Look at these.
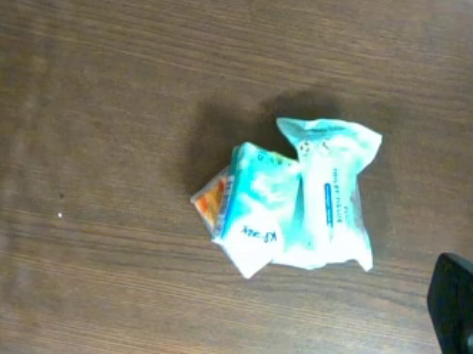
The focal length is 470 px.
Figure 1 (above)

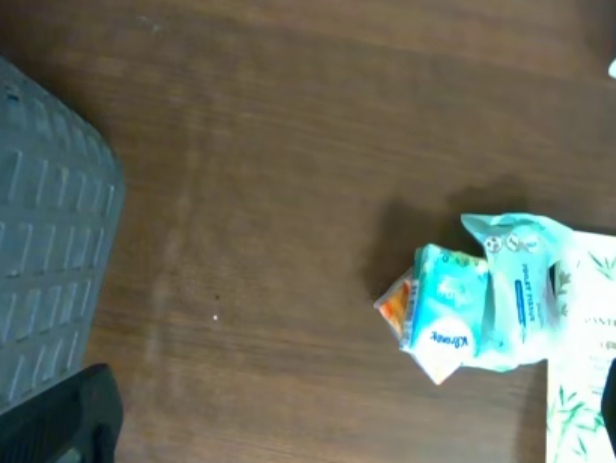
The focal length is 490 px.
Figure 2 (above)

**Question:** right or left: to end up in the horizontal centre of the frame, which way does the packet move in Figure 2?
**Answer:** Left

